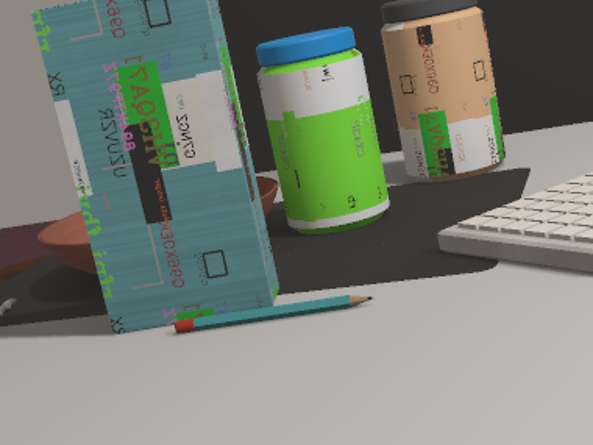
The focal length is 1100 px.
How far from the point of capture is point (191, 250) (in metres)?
0.628

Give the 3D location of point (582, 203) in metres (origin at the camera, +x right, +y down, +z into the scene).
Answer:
(0.172, -0.011, 0.654)

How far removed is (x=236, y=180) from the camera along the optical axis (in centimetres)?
61.6

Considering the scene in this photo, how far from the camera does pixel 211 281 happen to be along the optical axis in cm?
63.1

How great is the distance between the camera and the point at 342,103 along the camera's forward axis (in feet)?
2.499

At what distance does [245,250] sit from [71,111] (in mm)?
124

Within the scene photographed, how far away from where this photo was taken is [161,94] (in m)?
0.608

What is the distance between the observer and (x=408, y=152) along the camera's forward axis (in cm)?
89.0

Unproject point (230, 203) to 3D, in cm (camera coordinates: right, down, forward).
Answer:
(-3.7, -1.1, 62.0)

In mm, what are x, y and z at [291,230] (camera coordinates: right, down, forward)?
(-4, 6, 819)

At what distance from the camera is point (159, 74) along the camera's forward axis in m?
0.606

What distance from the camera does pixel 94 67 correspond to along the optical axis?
23.95 inches

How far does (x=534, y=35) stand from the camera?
46.67 inches
